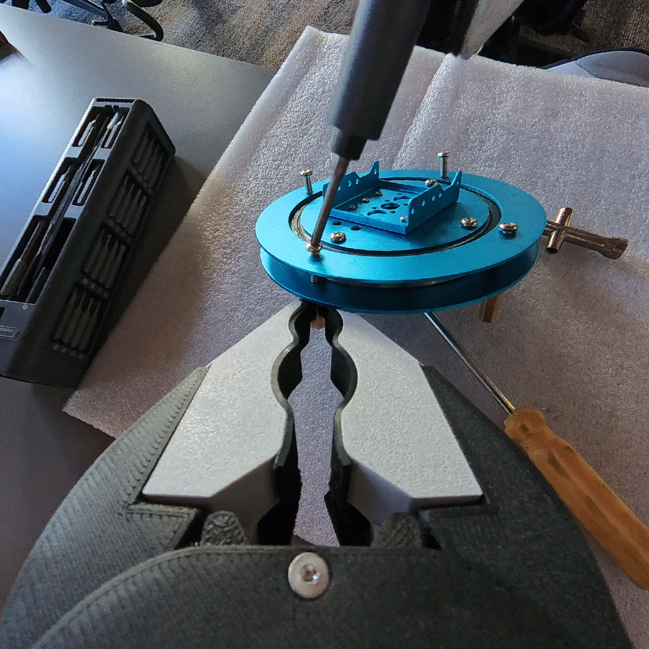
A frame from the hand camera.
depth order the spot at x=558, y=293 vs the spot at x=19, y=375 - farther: The spot at x=558, y=293.
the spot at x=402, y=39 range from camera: 88 mm.
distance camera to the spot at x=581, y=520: 134 mm.
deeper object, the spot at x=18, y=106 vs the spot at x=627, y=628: The spot at x=18, y=106.
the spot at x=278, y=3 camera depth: 1473 mm.
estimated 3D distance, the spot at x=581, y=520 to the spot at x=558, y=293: 104 mm.
